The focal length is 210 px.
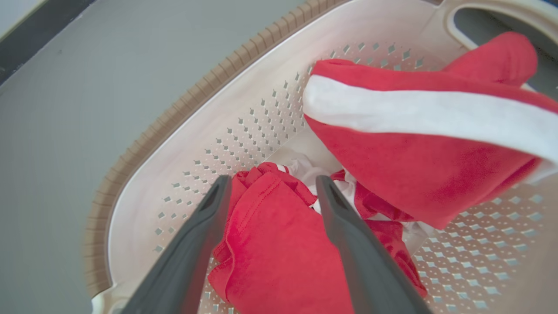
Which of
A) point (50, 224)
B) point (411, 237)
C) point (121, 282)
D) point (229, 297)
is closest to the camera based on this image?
point (121, 282)

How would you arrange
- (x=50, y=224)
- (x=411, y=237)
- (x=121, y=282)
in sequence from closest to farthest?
(x=121, y=282)
(x=411, y=237)
(x=50, y=224)

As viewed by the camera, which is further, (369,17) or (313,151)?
(313,151)

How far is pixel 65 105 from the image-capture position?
0.379 meters

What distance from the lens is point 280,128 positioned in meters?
0.228

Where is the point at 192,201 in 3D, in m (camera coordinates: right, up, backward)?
(-0.078, -0.046, -0.194)

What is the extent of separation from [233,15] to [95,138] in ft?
1.074

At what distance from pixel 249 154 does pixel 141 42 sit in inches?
13.86

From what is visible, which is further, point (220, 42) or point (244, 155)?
point (220, 42)

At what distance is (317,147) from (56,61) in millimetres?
551

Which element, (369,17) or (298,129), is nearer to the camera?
(369,17)

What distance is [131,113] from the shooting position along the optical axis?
359 mm

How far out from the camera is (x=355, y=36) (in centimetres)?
17.1

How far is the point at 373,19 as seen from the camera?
6.28 inches

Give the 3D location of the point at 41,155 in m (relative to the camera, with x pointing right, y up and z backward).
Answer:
(-0.423, -0.006, -0.359)

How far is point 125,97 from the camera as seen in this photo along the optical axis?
36.9 centimetres

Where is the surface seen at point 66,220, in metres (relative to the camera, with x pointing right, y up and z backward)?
(-0.339, -0.110, -0.325)

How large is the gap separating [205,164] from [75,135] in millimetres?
342

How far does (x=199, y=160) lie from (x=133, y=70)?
0.323 m

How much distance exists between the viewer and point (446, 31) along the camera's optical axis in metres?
0.146

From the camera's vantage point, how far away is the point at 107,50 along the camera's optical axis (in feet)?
1.312

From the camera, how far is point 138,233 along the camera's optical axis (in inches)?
6.04
